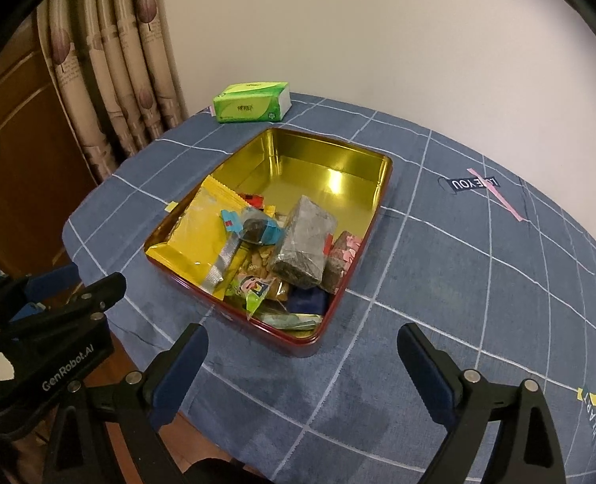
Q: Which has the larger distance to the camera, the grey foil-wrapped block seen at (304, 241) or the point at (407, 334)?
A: the grey foil-wrapped block seen at (304, 241)
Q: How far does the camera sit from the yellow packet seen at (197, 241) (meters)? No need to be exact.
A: 0.18 meters
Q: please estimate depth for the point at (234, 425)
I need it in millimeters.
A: 145 millimeters
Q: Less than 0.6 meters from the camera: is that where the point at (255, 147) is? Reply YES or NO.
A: YES
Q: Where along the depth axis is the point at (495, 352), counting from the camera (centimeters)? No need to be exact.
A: 16 centimeters
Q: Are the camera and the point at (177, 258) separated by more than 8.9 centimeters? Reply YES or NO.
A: YES
